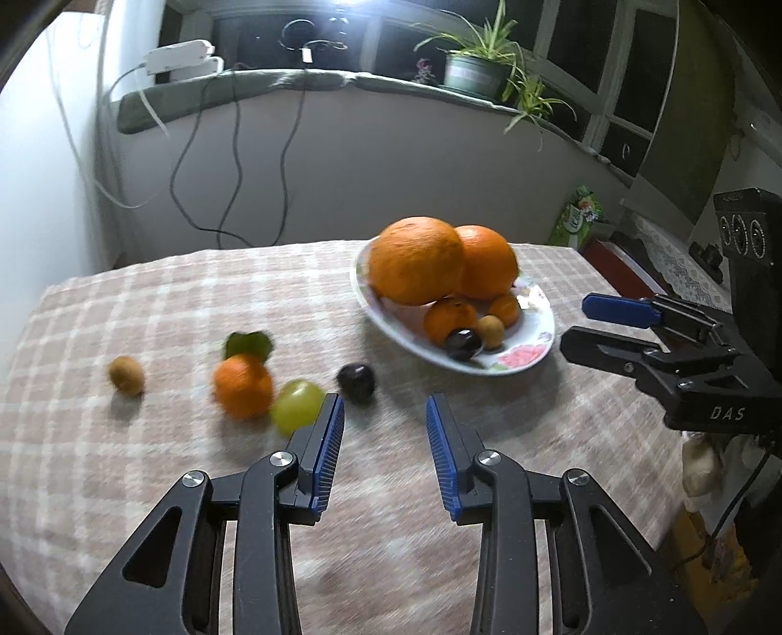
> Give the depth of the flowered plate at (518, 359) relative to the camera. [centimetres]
approx. 19.6 centimetres
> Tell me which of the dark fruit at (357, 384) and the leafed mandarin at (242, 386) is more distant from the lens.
the dark fruit
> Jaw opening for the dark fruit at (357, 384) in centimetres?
approx. 2.3 centimetres
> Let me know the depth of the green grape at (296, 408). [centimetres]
approx. 14.9 centimetres
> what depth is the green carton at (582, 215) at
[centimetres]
approx. 71.8 centimetres
